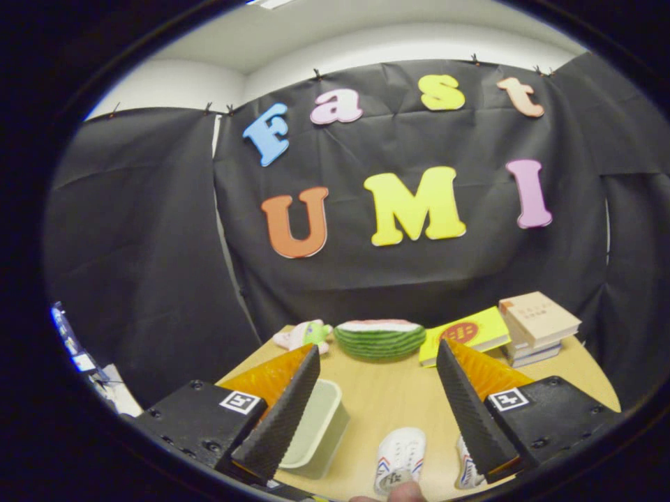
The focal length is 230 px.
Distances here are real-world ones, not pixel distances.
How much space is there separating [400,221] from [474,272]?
1.184ft

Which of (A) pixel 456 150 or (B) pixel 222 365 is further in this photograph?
(B) pixel 222 365

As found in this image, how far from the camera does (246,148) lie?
1.106m

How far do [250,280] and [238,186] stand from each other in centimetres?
58.6

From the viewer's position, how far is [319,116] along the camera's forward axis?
2.958 ft

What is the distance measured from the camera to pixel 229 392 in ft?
0.234

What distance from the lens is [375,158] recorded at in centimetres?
83.7

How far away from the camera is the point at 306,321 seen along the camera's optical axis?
106.1cm

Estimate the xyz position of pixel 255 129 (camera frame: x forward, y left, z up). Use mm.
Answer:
(1053, 474, 769)

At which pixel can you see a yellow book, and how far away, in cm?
[465, 335], 53.5 cm

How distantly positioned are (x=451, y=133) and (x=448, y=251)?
1.795 feet

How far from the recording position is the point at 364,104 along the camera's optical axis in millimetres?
819

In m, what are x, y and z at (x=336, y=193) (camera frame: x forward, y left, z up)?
(0.918, 0.001, 0.272)

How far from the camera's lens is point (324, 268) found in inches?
38.65

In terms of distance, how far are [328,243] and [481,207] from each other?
63.1 cm

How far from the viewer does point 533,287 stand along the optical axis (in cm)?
63.7

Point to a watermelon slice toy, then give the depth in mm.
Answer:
[380, 338], 609 mm

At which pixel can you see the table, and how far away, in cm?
(396, 397), 45.8 cm

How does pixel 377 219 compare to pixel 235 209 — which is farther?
pixel 235 209

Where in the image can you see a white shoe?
[400,457]

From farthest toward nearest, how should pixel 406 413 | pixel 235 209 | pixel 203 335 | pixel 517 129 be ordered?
pixel 235 209 → pixel 203 335 → pixel 517 129 → pixel 406 413
